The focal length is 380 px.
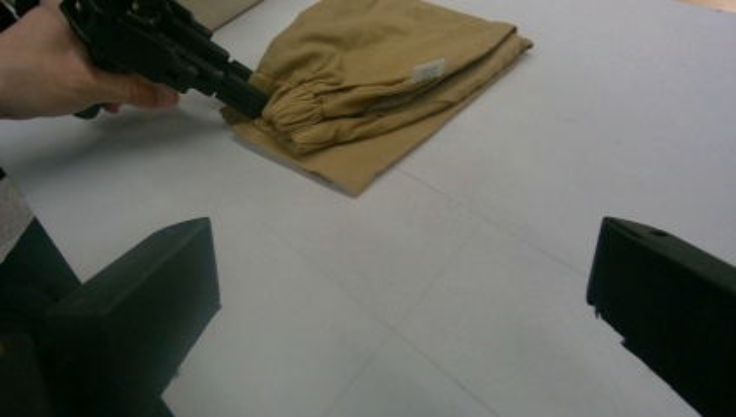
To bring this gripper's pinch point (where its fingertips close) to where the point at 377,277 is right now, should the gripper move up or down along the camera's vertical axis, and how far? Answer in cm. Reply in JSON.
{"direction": "down", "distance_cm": 3.5}

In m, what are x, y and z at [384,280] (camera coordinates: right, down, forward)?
(0.010, 0.043, 0.227)

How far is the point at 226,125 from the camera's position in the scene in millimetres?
322

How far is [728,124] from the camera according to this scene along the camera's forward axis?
25.9cm

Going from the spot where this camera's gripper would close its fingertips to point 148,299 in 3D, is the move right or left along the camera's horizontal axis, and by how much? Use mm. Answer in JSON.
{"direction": "left", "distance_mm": 47}

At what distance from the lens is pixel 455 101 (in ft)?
0.953

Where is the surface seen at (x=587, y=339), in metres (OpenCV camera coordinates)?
(0.114, 0.068, 0.194)

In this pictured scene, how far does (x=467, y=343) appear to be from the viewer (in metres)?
0.201

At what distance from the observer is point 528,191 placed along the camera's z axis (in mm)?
249

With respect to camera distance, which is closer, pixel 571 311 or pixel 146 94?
pixel 571 311

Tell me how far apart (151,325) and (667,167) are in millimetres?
300

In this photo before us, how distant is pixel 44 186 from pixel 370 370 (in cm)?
30.7

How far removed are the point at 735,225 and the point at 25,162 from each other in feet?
1.728

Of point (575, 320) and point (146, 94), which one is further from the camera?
point (146, 94)

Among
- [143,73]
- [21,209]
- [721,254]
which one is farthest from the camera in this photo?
[21,209]

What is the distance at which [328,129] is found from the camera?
27.2 centimetres

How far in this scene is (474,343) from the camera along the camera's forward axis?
200 millimetres

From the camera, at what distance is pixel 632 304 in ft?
0.260

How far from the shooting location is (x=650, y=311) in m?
0.075

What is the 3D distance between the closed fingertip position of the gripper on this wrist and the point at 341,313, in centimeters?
12.2

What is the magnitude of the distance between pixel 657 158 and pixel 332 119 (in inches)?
8.80

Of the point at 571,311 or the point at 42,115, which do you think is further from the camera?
the point at 42,115

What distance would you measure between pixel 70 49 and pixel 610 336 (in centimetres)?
37.3

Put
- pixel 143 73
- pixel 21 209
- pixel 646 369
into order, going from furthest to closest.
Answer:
pixel 21 209
pixel 143 73
pixel 646 369

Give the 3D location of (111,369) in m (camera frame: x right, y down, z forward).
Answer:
(-0.039, 0.025, 0.058)

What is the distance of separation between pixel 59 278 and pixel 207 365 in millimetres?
143

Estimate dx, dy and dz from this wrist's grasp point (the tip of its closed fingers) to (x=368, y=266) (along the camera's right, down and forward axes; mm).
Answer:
(-8, 30, 120)
